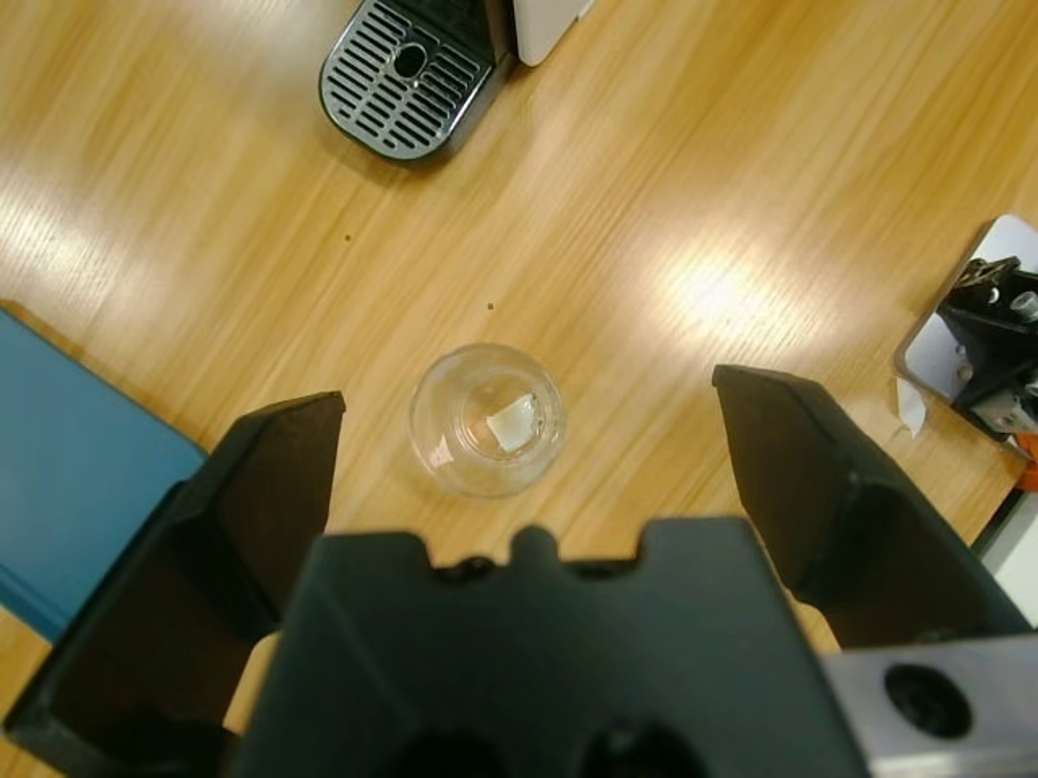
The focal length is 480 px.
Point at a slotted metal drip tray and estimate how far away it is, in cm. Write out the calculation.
Location: (398, 85)
Endpoints: (334, 46), (458, 123)
Size in pixels = √((458 − 334)² + (123 − 46)²) = 146 px
Actual size ≈ 8.3 cm
Distance from the camera = focal length × actual size ÷ size in pixels = 480 × 8.3 ÷ 146 = 27.3 cm
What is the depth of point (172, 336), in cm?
30.5
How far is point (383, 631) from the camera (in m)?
0.048
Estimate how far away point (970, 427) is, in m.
0.284
